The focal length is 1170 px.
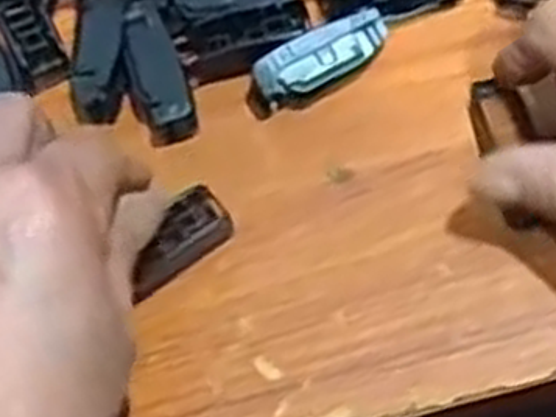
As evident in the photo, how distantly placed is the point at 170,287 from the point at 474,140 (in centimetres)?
11.3

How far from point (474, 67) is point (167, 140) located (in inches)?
4.28

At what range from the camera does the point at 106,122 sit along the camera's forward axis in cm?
41.5

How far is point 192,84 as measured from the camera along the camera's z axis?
41.8 centimetres

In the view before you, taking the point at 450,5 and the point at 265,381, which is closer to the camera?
the point at 265,381

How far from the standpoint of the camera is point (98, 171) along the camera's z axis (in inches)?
12.73

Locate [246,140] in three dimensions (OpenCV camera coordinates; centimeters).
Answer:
(-1.0, -2.3, 40.7)

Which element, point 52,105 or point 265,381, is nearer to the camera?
point 265,381

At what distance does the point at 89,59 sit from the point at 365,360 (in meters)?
0.141

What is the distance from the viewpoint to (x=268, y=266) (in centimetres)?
38.7

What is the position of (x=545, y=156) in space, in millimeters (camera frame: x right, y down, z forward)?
(80, -16, 346)

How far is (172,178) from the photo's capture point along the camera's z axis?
40.6 centimetres

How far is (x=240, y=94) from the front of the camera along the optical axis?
1.356ft

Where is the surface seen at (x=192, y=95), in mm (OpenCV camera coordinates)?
(-29, -39, 412)

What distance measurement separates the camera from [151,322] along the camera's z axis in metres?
0.387

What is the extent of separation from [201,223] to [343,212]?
0.047 meters

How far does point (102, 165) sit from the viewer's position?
0.326m

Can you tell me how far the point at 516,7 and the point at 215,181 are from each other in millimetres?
122

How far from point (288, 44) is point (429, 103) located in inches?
2.05

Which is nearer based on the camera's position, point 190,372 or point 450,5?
point 190,372

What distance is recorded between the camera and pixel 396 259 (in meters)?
0.382
